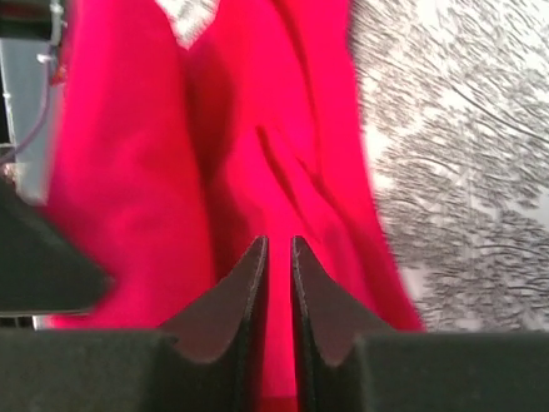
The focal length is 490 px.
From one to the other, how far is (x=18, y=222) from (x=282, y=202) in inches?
3.18

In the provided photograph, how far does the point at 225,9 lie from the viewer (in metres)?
0.19

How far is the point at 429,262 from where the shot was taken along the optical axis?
0.15 m

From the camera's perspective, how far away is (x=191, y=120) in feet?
0.68

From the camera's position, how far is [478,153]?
0.422 ft

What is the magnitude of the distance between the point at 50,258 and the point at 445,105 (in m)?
0.12

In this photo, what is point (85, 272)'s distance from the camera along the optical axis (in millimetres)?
140

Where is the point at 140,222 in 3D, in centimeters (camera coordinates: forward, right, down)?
(14.9, -4.0, 0.5)

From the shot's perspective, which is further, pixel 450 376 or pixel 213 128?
pixel 213 128

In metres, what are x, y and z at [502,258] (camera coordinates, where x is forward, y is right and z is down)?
(0.127, 0.059, 0.014)

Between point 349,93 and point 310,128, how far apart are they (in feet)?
0.06

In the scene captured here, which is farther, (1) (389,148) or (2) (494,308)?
(1) (389,148)

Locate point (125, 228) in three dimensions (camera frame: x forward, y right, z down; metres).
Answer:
(0.147, -0.044, 0.007)

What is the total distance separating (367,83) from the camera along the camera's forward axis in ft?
0.52

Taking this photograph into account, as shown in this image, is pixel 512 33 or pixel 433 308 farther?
pixel 433 308

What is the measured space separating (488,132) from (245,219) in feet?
0.29

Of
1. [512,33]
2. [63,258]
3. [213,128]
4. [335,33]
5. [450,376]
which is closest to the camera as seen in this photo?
[450,376]

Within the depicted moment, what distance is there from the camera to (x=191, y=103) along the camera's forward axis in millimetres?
208

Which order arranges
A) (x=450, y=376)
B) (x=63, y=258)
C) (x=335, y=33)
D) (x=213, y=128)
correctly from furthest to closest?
(x=213, y=128) → (x=335, y=33) → (x=63, y=258) → (x=450, y=376)

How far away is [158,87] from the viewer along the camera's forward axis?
0.17m

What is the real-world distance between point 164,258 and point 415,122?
0.282 feet

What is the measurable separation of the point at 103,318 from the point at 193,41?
0.13 m

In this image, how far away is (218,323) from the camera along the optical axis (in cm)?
8.6
